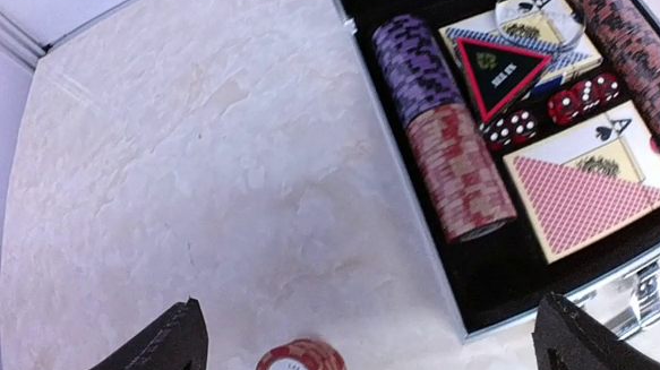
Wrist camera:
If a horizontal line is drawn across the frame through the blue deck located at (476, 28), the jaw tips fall below it.
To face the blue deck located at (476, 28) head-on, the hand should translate 7 centimetres right and 4 centimetres up.
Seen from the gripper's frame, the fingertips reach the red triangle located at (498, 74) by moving 8 centimetres right, 2 centimetres up and 15 centimetres forward.
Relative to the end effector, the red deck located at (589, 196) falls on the right.
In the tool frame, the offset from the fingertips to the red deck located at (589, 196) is 12 centimetres right, 3 centimetres down and 9 centimetres forward.
